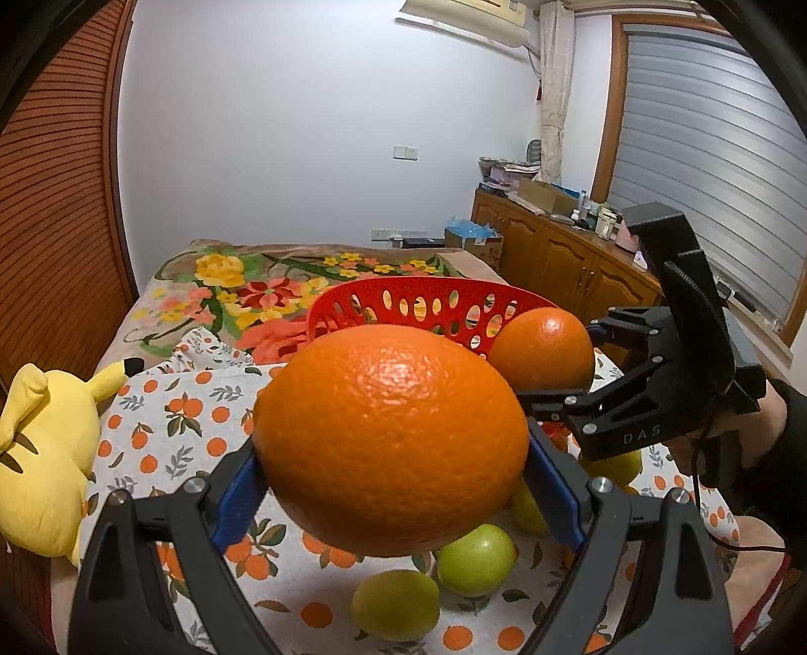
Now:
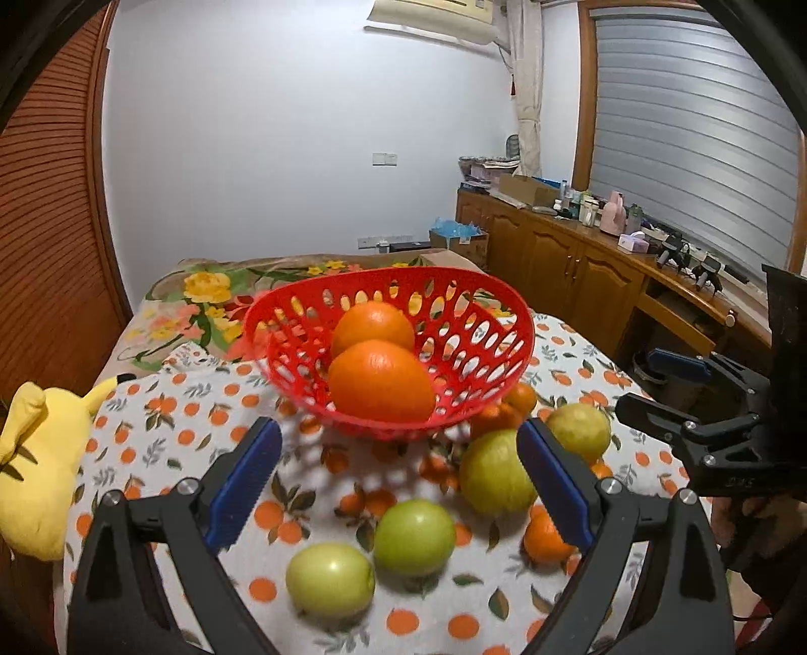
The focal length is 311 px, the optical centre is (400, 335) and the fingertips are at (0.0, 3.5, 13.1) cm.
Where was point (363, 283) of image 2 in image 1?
[420, 290]
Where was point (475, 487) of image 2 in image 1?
[527, 510]
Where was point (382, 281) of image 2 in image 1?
[438, 290]
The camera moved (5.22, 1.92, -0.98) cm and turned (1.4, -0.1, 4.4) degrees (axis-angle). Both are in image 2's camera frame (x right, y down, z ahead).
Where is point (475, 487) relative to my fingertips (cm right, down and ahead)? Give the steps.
Same point in image 1: (527, 510)
Lens distortion: too large to triangulate
Estimated depth ≈ 18.7 cm
Right of the camera ≈ 5.1 cm
Down from the camera ≈ 10.3 cm
From the fingertips = (right, down, depth) - fingertips = (5.1, 10.3, 18.7) - (0.0, 3.5, 13.1) = (5.1, 6.8, 5.6) cm
Between the fingers? no
